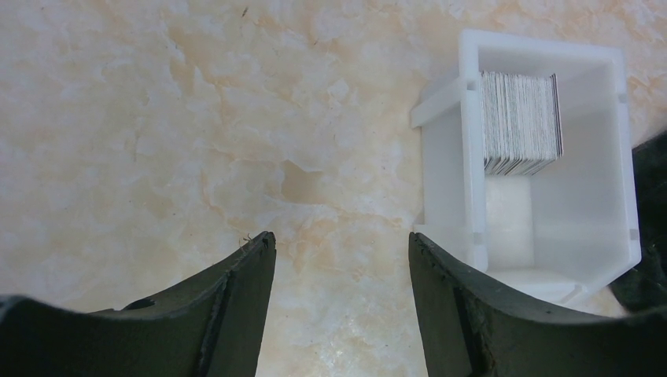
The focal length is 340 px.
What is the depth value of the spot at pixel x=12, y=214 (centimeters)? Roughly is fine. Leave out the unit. 21
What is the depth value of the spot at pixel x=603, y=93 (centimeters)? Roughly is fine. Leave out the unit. 22
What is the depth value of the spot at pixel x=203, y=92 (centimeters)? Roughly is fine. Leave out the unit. 24
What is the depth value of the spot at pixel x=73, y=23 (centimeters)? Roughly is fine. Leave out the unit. 22
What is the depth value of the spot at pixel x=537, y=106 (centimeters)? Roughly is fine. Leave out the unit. 21
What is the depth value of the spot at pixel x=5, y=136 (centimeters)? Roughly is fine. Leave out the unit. 21
